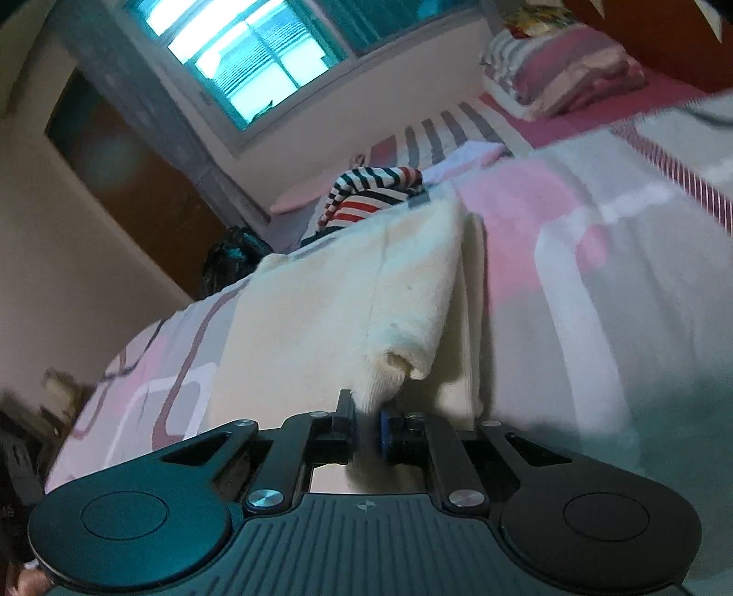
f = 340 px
the spot at (396,120) depth: 1.5m.
camera range to the spot at (123,167): 1.6m.
depth reading for the spot at (134,117): 1.3m.
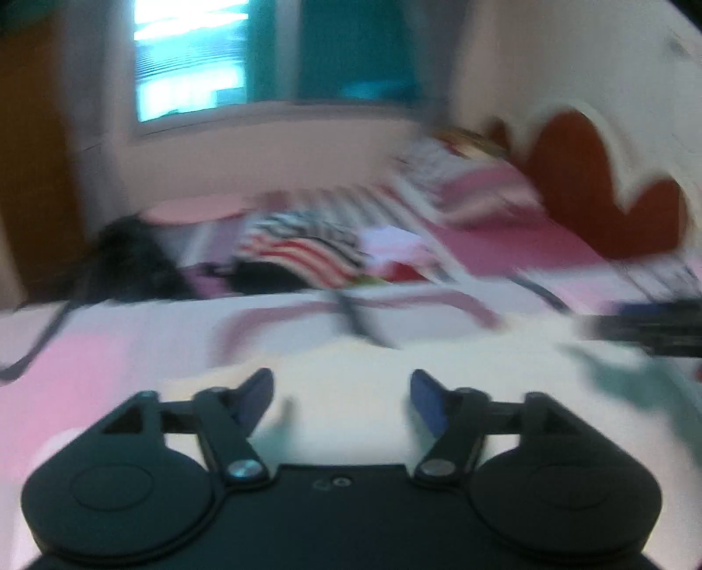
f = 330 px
the spot at (423,151) depth: 1.4m.
camera range to the spot at (179,40): 1.1m.
depth reading for the spot at (511,246): 1.1m.
